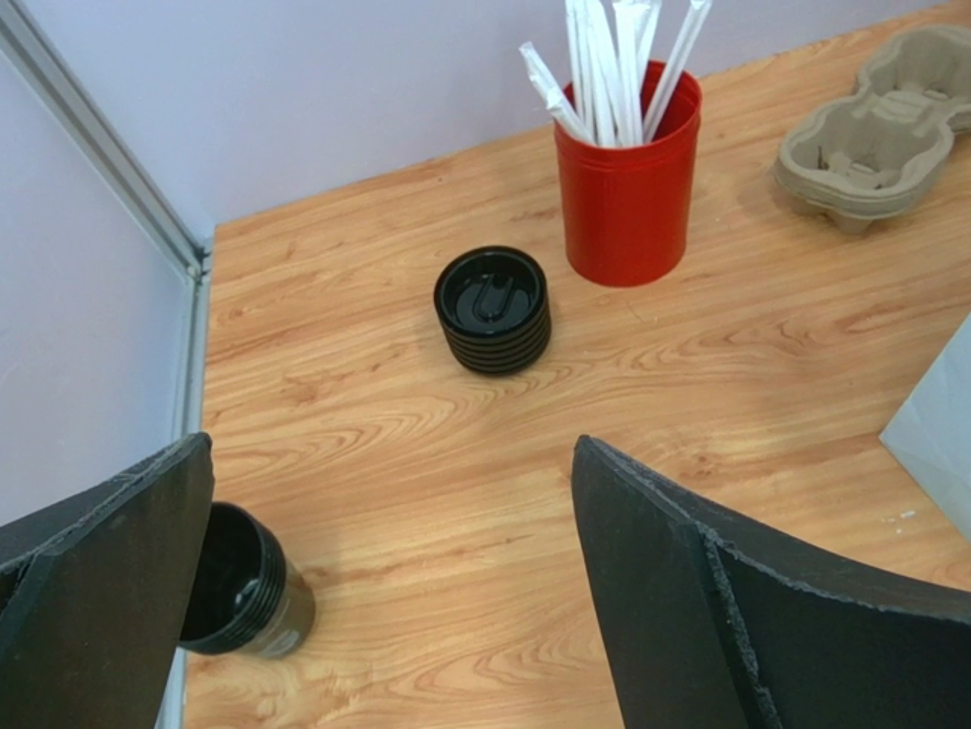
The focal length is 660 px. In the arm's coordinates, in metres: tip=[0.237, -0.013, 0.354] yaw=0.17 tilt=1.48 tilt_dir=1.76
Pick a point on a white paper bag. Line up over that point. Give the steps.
White paper bag: at (958, 433)
Where the gripper would land: (542, 692)
Gap right in the image ~ 0.258 m
Gap up in the image ~ 0.114 m
Image right, in the arm's axes = (cos(yaw), sin(yaw)) = (cos(0.17), sin(0.17)) = (0.986, 0.169)
Image up, in the arm's axes = (-sin(yaw), cos(yaw)) = (-0.169, 0.986)
Move = gap right * image right + gap up * image up = 0.258 * (0.986, 0.169) + 0.114 * (-0.169, 0.986) = (0.235, 0.156) m
New position = tip + move = (0.237, -0.013) + (0.235, 0.156) = (0.472, 0.143) m
Length of the move = sqrt(0.235**2 + 0.156**2) = 0.282 m
Lined up to begin with (within 0.02 m)? 0.282 >= 0.02, so no
